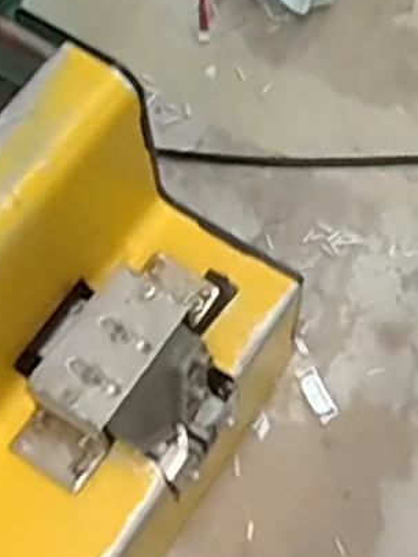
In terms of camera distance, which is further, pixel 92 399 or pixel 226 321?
pixel 226 321

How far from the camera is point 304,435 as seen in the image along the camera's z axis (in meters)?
0.34

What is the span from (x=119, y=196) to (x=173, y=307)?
0.05 m

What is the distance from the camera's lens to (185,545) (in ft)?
1.08

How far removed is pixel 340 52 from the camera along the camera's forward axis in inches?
16.40

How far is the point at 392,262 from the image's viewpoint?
0.37 meters

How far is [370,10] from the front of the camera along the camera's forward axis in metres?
0.42

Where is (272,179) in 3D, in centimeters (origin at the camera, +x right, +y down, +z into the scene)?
(2.8, -4.4, 39.3)

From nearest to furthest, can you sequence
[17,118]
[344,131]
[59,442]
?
[17,118] < [59,442] < [344,131]

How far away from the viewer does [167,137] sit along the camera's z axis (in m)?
0.40

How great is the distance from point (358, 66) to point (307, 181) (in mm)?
66

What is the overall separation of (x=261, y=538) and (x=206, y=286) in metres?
0.11

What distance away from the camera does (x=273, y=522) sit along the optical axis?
329 millimetres

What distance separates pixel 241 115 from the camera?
0.41m

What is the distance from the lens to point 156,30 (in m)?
0.43

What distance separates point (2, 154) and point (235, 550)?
17.3cm

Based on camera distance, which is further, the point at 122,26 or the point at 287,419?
the point at 122,26

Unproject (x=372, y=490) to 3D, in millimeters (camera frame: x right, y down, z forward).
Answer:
(62, 81, 332)

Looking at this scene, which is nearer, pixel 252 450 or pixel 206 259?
pixel 206 259

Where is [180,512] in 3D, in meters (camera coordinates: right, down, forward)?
(-0.010, 0.088, 0.334)

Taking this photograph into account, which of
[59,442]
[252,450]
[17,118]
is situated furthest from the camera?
[252,450]

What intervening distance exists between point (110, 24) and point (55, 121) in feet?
0.68

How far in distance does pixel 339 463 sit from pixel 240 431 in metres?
0.04
